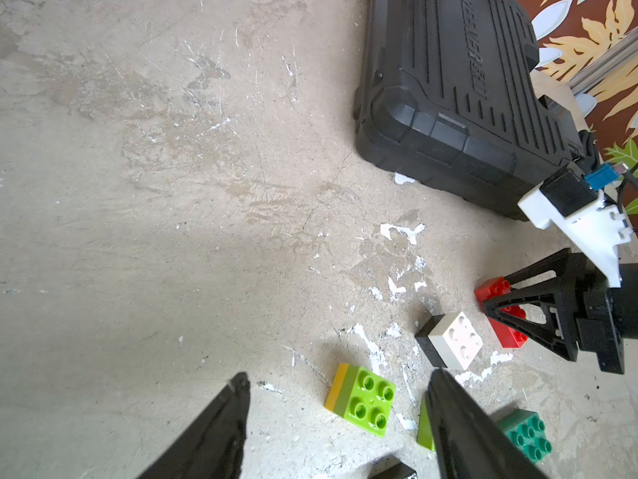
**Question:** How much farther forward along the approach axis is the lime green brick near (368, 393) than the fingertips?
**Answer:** 53 millimeters forward.

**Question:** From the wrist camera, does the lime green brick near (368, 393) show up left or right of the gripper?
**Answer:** Pretty sure it's right.

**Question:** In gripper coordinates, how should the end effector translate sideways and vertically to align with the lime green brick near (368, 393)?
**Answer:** Go 15 millimeters right and 81 millimeters down.

